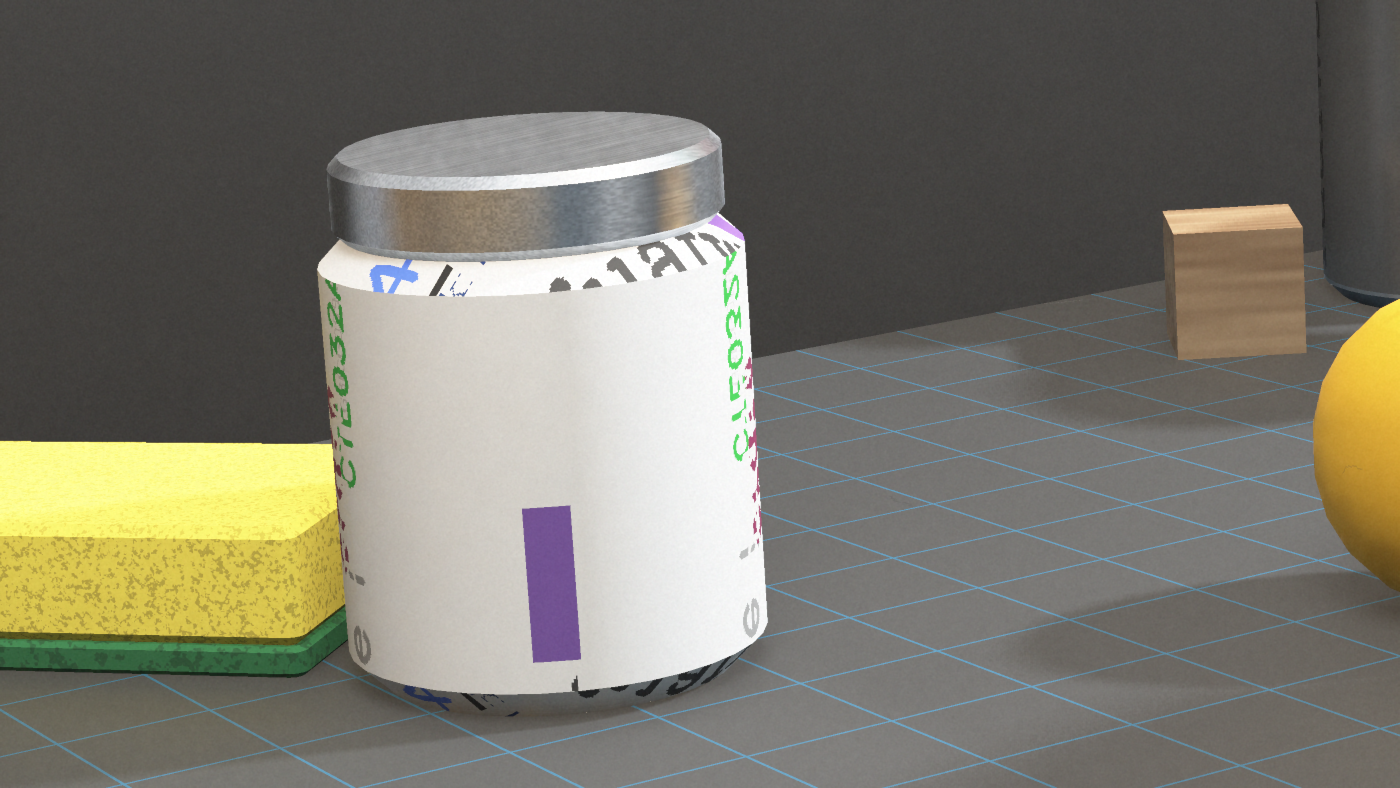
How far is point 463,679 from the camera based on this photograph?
0.739 metres

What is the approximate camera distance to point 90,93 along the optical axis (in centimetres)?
125.2

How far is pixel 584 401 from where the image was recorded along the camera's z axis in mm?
725

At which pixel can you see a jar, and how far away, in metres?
(542,412), 0.725 metres

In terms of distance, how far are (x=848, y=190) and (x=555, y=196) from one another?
0.683 meters

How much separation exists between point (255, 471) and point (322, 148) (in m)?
0.490

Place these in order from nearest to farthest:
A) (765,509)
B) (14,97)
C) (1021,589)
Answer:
1. (1021,589)
2. (765,509)
3. (14,97)

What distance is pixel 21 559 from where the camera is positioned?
78.5cm

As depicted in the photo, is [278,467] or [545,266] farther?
[278,467]

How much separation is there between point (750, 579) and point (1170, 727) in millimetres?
86

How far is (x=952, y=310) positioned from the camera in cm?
142.8

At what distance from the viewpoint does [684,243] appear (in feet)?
2.416

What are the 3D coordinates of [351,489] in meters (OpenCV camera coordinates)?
(-0.063, 0.017, 0.749)

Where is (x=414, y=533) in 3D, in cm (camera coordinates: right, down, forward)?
(-5.0, 2.5, 73.7)

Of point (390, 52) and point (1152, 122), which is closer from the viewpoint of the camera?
point (390, 52)

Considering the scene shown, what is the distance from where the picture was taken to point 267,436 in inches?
51.23

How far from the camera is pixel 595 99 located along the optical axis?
1.342 metres

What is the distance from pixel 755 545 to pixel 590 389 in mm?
53
